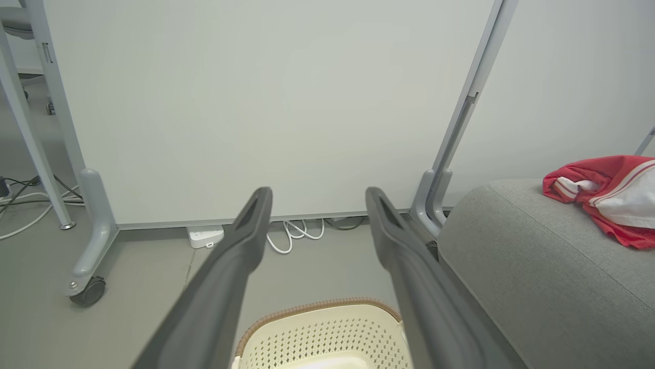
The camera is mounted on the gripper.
In this picture, how far from the camera is the point at (394, 324)? Tell me briefly.
Roughly 44.5 centimetres from the viewpoint.
Estimate how far from the lens the point at (92, 347) is. Tell me briefly.
The camera is 45.7 centimetres from the point at (92, 347).
Quick one: depth of the point at (543, 58)? Tell me briefly.
About 71.9 centimetres.
